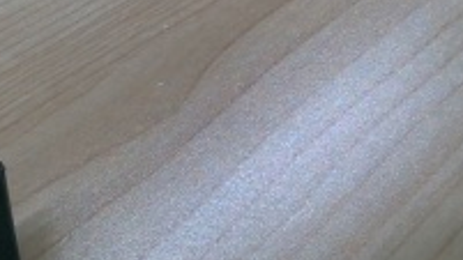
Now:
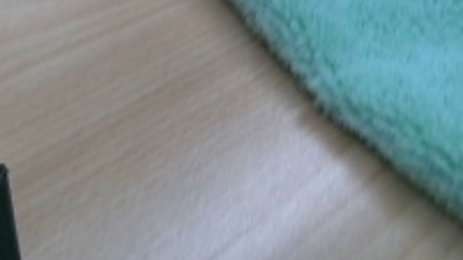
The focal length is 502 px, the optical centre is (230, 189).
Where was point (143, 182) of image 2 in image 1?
out of view
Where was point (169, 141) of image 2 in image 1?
out of view
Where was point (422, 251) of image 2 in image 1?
out of view
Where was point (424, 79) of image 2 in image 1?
out of view
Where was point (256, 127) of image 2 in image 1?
out of view
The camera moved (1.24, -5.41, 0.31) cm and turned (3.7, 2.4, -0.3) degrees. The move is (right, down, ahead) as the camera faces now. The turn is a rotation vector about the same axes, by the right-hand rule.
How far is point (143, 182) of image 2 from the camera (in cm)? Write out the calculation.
Same point in image 1: out of view, so can't triangulate
Depth by eye ≈ 13.0 cm
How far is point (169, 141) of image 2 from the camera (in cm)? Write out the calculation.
Same point in image 1: out of view, so can't triangulate
Depth by eye ≈ 13.6 cm
